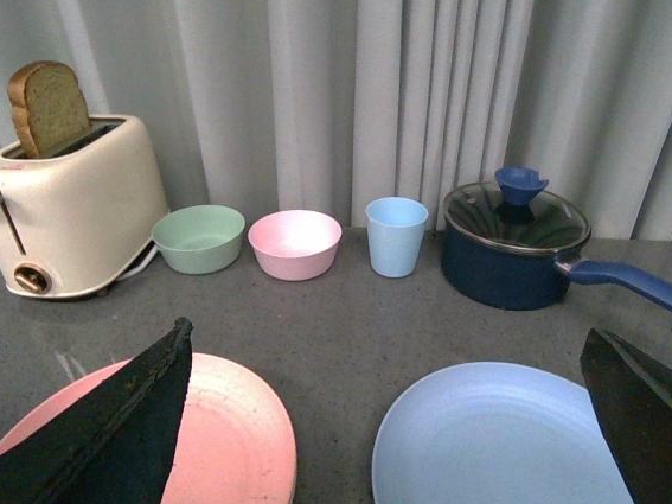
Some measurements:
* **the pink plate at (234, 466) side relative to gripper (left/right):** left
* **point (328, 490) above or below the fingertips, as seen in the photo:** below
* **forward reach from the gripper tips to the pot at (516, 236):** 0.367 m
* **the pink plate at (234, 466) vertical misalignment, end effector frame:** down: 0.262 m
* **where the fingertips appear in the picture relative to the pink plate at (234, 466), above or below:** above
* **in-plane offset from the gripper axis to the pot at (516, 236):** right: 0.177 m / down: 0.187 m
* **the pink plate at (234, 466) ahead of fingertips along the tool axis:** 0.146 m
